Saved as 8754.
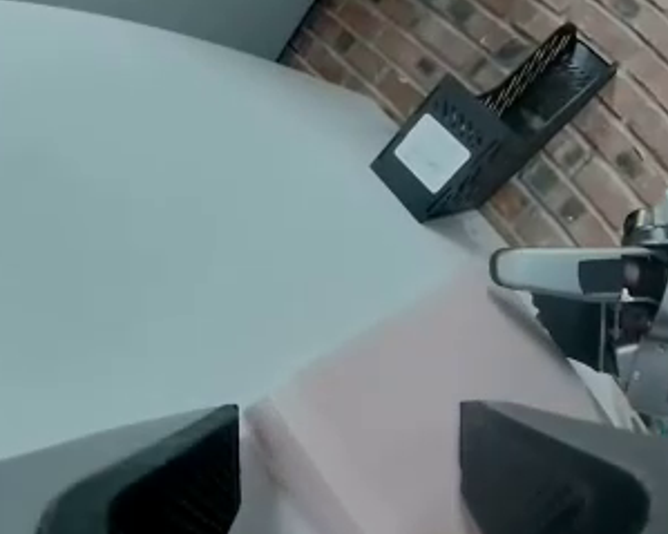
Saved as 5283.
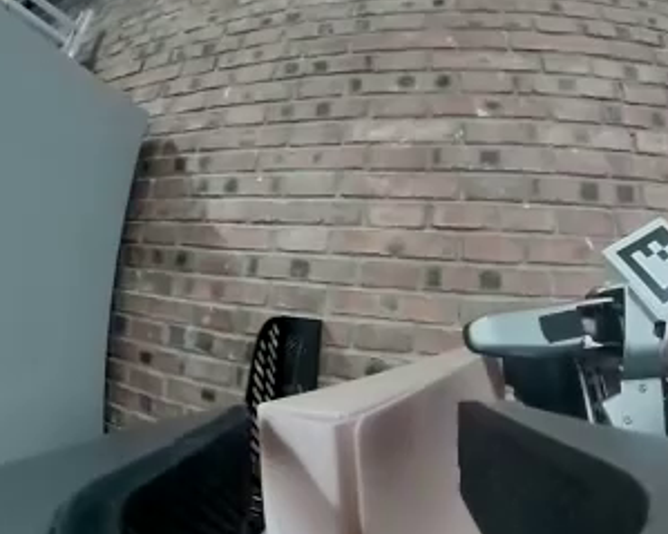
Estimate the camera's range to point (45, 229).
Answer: About 0.525 meters
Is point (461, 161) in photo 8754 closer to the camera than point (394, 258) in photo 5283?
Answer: Yep
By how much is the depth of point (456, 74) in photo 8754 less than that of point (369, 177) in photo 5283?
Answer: 0.151 meters
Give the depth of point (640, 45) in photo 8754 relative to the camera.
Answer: About 0.321 meters
